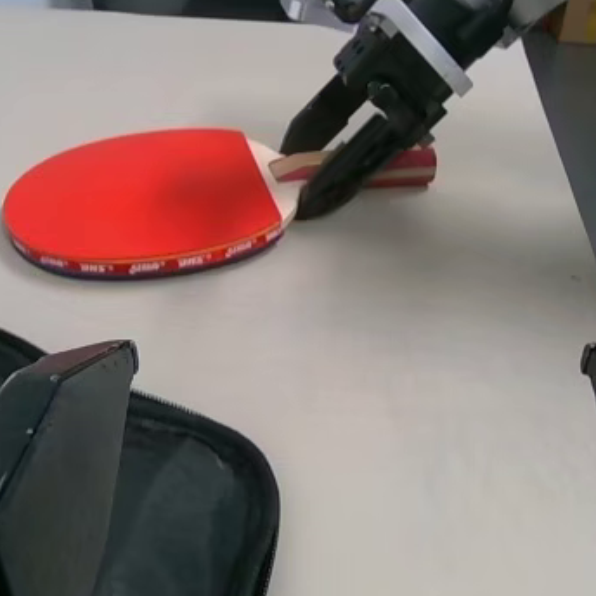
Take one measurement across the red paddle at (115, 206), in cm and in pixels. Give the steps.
True span ≈ 16.2 cm
Edges: (3, 217), (298, 190)
Span in pixels = sqrt((298 - 3)^2 + (217 - 190)^2) = 296 px
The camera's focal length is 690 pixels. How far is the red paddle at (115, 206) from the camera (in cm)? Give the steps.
Distance = focal length * true span / span in pixels = 690 * 16.2 / 296 = 37.8 cm
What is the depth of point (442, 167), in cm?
43.4
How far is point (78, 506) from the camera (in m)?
0.076
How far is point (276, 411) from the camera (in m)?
0.278
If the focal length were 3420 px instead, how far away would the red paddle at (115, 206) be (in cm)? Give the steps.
Distance = focal length * true span / span in pixels = 3420 * 16.2 / 296 = 187.2 cm
